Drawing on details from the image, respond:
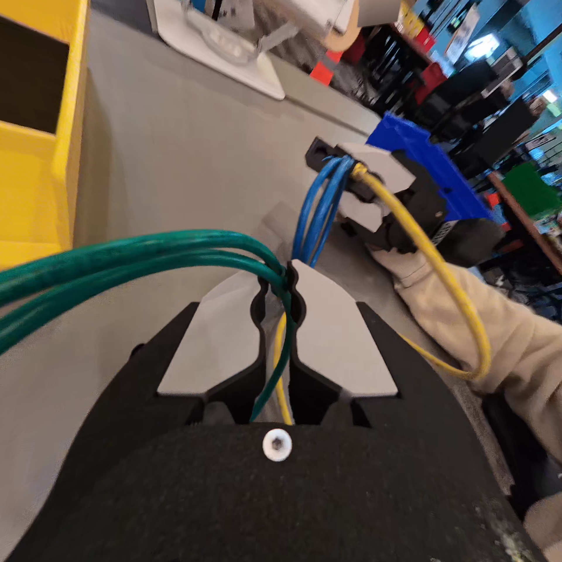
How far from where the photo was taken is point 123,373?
67 mm

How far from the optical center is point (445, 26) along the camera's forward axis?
445.6cm

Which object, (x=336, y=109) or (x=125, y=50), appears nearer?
(x=125, y=50)

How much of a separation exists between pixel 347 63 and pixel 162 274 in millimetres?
5291

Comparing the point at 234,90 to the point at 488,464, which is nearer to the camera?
the point at 488,464

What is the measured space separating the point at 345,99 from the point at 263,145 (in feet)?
1.639

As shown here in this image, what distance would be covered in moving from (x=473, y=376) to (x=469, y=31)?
4710mm

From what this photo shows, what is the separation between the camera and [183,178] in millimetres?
255

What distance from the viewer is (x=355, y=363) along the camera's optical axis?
0.230 ft

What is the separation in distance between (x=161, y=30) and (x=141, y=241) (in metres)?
0.480

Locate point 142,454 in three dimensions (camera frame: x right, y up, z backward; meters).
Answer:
(-0.028, -0.035, -0.048)

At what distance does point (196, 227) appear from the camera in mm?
236

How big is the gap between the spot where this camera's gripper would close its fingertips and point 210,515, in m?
0.115

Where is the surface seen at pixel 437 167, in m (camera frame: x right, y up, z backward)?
(0.361, 0.261, -0.543)

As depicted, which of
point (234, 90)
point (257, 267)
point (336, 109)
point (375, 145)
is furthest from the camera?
point (336, 109)

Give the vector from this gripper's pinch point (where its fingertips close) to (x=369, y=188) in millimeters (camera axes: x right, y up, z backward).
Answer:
(94, 87, -105)

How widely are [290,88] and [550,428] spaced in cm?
72.3

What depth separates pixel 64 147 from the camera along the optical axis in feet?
0.317

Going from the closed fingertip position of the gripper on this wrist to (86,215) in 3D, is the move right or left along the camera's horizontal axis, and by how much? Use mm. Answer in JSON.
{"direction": "left", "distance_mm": 154}

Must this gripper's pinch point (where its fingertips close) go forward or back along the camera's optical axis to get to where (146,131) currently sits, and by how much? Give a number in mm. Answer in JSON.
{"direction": "forward", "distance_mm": 114}

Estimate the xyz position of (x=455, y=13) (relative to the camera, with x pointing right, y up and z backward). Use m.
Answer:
(3.229, 4.962, -4.376)

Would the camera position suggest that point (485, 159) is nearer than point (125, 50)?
No

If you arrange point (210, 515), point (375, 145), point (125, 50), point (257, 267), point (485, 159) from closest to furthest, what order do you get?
point (210, 515), point (257, 267), point (125, 50), point (375, 145), point (485, 159)

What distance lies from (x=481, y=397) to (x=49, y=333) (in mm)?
540

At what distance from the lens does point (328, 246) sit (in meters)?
0.333

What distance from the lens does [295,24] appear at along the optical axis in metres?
0.356

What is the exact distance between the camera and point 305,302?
0.310 feet
